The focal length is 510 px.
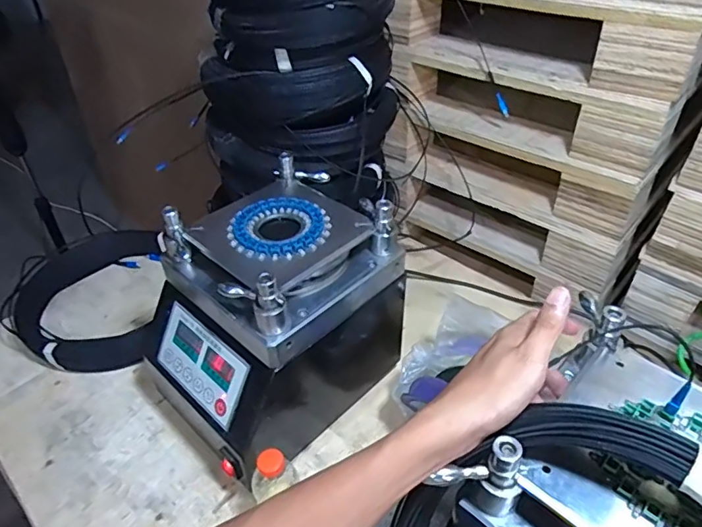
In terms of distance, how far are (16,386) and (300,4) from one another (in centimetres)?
70.2

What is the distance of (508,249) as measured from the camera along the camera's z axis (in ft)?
3.369

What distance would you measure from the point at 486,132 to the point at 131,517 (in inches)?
32.38

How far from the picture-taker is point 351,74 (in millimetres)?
811

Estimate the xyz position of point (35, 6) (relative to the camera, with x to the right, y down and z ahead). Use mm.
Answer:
(-1118, -910, 1811)

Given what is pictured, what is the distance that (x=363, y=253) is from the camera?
2.009 ft

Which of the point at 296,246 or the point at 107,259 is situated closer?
the point at 296,246

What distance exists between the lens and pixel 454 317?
0.688 meters

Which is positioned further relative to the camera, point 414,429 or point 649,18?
point 649,18

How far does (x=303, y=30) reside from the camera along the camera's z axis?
2.469 ft

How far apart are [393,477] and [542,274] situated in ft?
2.514

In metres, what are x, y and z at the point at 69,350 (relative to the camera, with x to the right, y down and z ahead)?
(-0.432, 0.133, 0.784)

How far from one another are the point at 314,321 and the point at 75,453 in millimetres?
408

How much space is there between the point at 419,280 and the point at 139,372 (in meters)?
0.492

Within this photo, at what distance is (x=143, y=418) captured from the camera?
0.723 m

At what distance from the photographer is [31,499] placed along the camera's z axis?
650 millimetres

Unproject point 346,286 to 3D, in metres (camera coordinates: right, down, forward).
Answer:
(-0.005, 0.026, 0.586)

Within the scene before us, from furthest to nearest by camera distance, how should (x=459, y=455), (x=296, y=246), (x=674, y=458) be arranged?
(x=296, y=246)
(x=459, y=455)
(x=674, y=458)

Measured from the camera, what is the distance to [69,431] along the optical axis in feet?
2.338

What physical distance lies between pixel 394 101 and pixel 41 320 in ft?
2.377

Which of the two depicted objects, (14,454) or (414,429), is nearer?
(414,429)

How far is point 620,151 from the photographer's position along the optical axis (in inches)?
30.58

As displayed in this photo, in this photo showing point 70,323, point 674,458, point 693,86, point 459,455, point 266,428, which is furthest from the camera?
point 70,323
